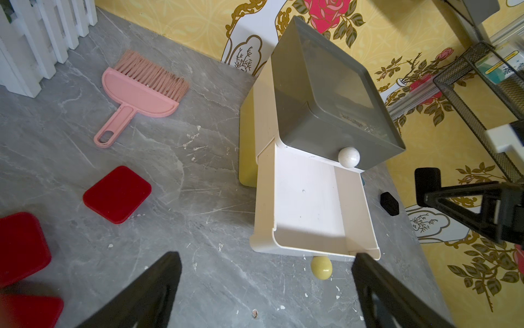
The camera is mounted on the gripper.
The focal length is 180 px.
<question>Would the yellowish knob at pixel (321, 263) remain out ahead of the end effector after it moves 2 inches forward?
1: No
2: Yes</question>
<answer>2</answer>
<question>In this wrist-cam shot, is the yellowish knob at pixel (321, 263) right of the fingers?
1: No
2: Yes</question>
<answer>2</answer>
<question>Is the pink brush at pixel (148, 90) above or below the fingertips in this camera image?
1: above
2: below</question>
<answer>1</answer>
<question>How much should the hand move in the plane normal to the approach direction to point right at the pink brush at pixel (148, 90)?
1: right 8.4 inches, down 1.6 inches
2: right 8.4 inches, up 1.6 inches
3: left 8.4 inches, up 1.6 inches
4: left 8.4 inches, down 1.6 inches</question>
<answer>3</answer>
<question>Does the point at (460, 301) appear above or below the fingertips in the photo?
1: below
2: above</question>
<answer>1</answer>
